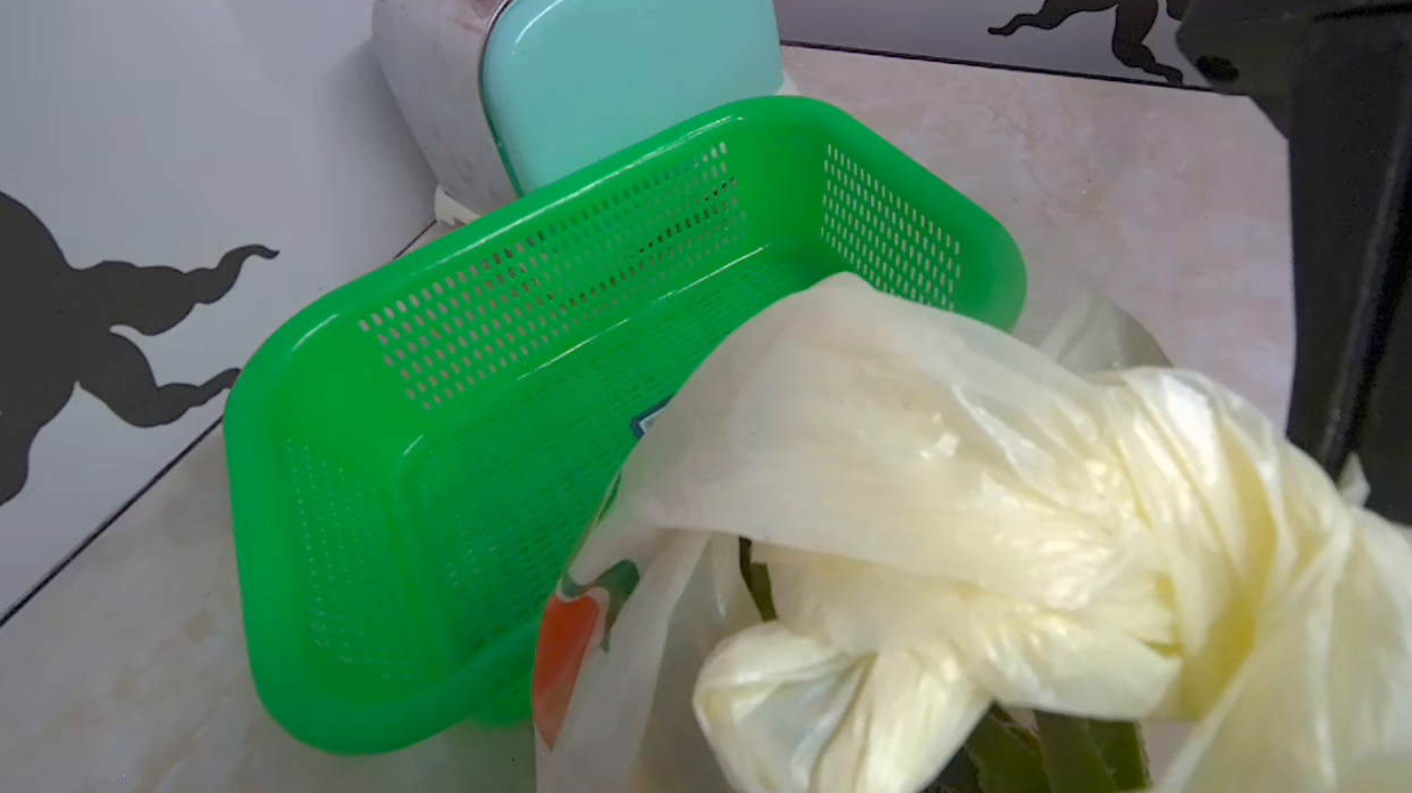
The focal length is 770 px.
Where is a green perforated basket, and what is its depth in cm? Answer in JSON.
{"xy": [432, 423], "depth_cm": 48.0}
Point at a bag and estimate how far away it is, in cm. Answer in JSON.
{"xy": [1035, 537], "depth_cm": 7.8}
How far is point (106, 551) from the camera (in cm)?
45.9
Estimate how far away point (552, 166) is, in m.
0.497
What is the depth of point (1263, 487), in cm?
7.9
